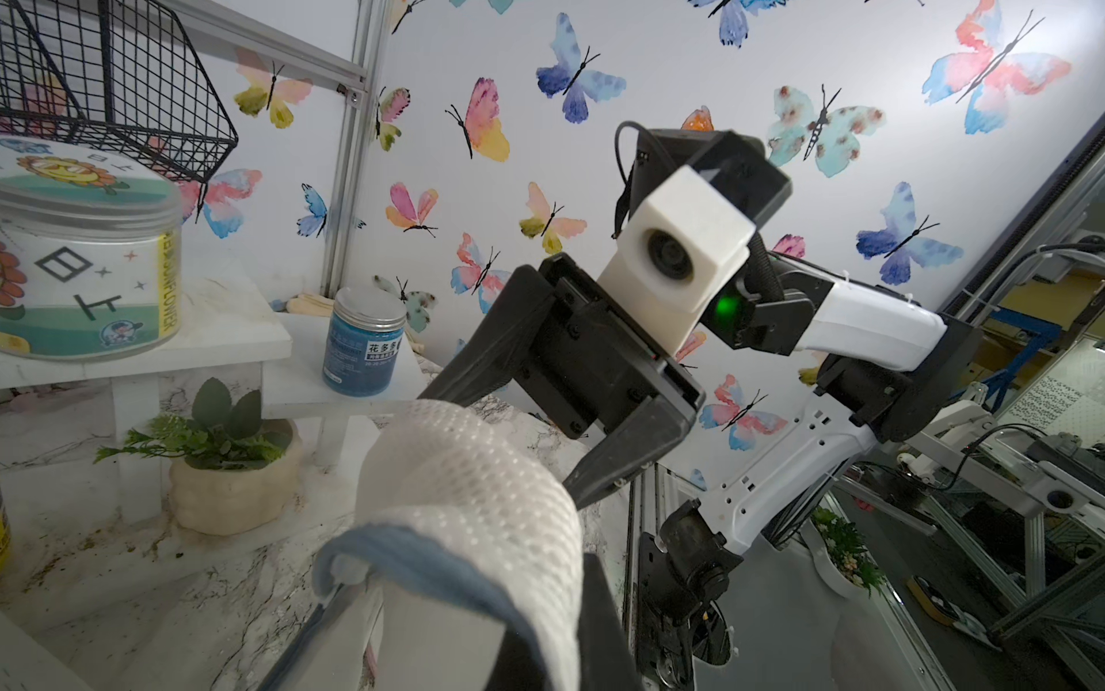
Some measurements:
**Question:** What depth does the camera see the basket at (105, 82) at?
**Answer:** 37.6cm.

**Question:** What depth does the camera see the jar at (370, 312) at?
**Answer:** 35.4cm.

